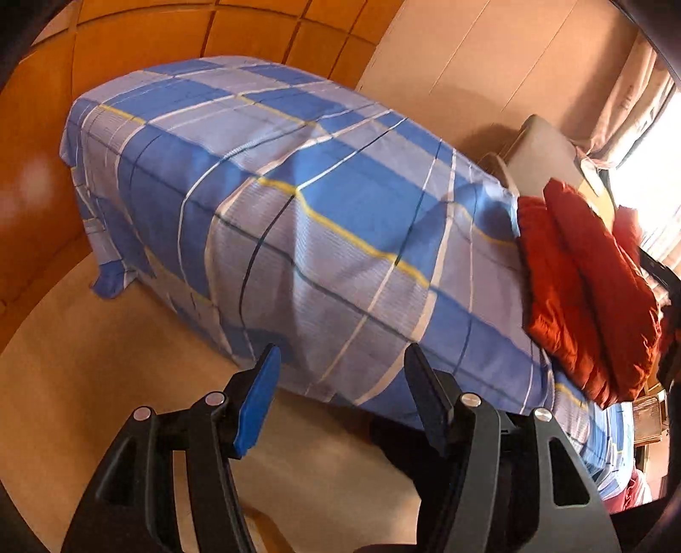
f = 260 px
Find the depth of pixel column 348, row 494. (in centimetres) Its depth is about 45.3 cm.
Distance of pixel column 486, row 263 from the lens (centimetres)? Its depth is about 23.5 cm.
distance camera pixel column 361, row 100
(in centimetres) Looks like 44.0 cm.
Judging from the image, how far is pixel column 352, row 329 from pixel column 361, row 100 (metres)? Around 0.495 m.
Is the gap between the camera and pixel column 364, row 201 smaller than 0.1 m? no
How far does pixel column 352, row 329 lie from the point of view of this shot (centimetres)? Pixel column 352, row 329 sits about 16.2 cm away.
